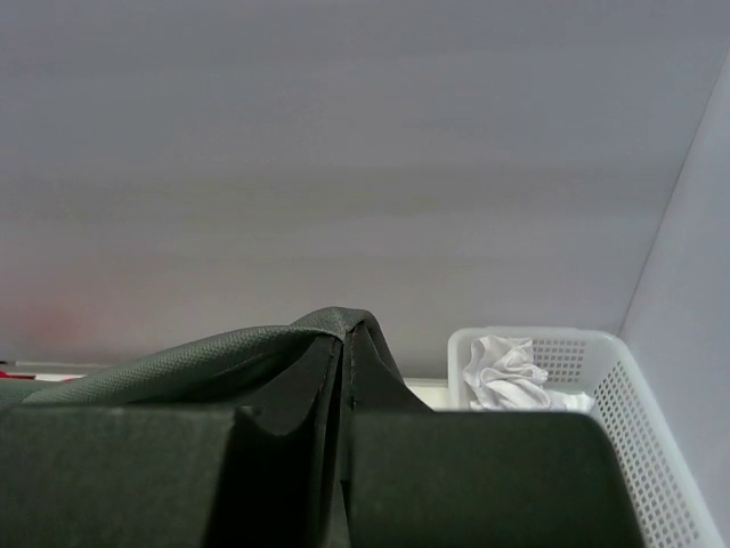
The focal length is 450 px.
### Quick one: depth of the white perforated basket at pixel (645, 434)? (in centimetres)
Its depth is about 57.4 cm.

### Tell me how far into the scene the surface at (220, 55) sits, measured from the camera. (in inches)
Close to 19.4 in.

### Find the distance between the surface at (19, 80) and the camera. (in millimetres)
I'd say 532 mm.

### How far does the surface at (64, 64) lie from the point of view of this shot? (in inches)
Around 20.3 in.

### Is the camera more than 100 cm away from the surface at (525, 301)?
no

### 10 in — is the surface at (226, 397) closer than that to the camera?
yes

